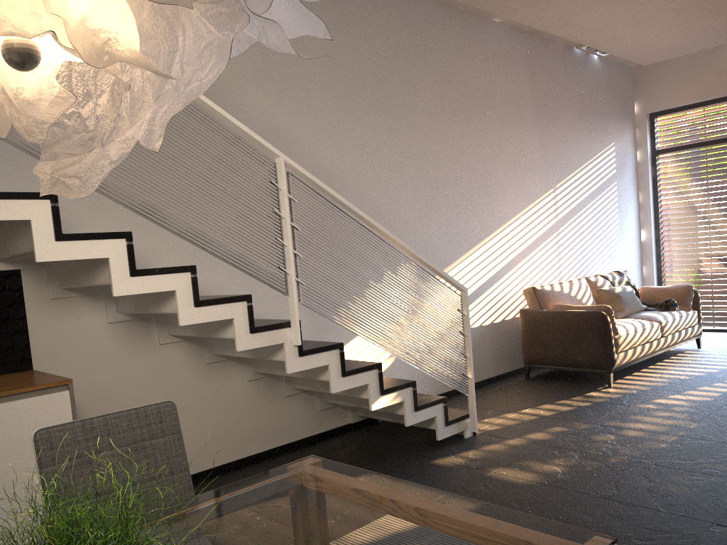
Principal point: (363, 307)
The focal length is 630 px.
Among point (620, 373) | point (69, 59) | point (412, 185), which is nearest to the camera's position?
point (69, 59)

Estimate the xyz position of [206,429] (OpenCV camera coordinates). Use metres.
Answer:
(-1.01, 0.79, 4.04)

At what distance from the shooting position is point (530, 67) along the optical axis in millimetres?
6644

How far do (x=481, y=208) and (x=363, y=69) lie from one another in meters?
1.82

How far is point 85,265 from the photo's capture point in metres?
3.08

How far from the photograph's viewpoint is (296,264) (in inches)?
132

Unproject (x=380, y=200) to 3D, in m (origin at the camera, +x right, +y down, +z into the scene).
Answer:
(0.14, -0.87, 5.11)

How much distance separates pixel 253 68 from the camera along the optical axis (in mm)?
4289

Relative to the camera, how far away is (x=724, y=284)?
26.2ft

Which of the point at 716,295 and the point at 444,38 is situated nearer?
the point at 444,38

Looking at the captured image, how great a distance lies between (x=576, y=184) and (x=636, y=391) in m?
2.91

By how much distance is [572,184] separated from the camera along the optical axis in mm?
7242

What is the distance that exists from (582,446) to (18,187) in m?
3.64

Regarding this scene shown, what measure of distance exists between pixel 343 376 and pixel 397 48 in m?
3.06

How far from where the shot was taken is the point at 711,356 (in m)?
6.54

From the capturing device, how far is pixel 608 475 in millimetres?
3512

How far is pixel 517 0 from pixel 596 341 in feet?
9.98

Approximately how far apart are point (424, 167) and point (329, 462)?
4.00m

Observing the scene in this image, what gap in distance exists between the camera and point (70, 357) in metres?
3.47

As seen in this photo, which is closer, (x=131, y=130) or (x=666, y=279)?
(x=131, y=130)

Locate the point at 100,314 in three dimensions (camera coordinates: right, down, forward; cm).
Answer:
(-150, 4, 358)

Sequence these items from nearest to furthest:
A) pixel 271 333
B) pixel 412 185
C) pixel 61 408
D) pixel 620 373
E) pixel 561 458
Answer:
pixel 61 408, pixel 271 333, pixel 561 458, pixel 412 185, pixel 620 373

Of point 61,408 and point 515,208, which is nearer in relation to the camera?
point 61,408
